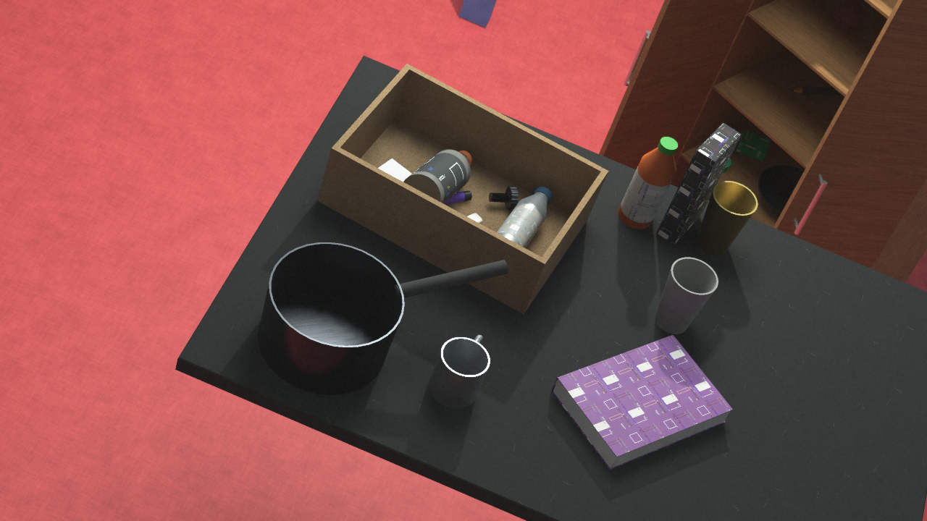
Relative to the camera, the bottle at pixel column 649, row 185 sits at a depth of 2.96 m.
The image puts the pot at pixel column 340, row 313 at a depth of 2.74 m.
The actual distance between the cup at pixel column 685, row 294 and pixel column 463, row 208 is close to 0.40 m.
Between pixel column 4, row 56 and pixel column 348, row 375, the one closer to the camera is pixel column 348, row 375.
Between the bottle at pixel column 649, row 185 and the pot at pixel column 340, row 313, the distance is 0.58 m.
